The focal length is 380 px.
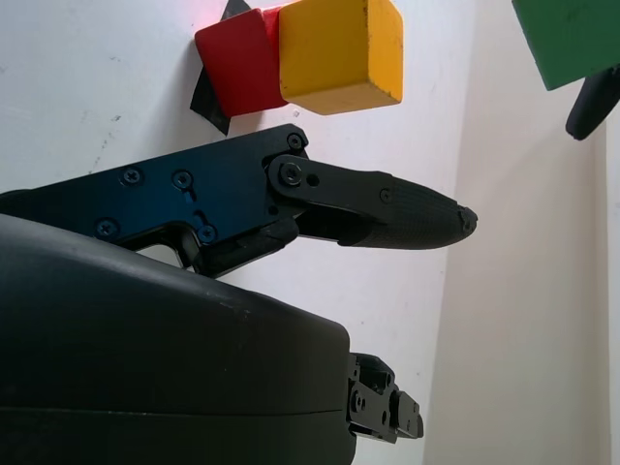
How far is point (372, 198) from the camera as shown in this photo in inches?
3.88

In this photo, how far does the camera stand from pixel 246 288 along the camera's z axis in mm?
241

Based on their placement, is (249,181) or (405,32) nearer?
(249,181)

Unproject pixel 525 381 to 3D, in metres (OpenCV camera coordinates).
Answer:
(0.305, 0.217, 0.554)

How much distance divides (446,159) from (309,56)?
1.440ft

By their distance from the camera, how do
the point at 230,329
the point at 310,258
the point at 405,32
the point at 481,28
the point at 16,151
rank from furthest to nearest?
the point at 481,28, the point at 405,32, the point at 310,258, the point at 16,151, the point at 230,329

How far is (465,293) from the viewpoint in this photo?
0.624m

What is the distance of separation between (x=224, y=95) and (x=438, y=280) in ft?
1.474

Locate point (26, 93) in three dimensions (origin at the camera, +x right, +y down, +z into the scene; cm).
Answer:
(-10.6, -5.1, 13.7)

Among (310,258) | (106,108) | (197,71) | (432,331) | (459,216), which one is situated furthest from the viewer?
(432,331)

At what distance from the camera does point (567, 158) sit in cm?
63.1

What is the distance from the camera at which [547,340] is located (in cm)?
55.9

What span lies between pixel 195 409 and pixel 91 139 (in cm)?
13.8

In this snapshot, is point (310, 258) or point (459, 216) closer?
point (459, 216)

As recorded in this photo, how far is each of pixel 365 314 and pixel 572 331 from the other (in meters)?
0.375

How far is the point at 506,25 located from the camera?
747 millimetres

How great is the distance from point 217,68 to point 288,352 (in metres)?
0.172

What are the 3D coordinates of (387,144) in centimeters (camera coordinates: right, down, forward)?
(7.1, -9.2, 39.5)

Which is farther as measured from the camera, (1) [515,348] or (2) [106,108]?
(1) [515,348]

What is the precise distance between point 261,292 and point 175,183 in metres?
0.180

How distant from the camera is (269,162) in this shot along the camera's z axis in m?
0.092

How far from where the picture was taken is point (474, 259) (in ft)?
2.084

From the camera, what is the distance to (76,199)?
0.071 metres
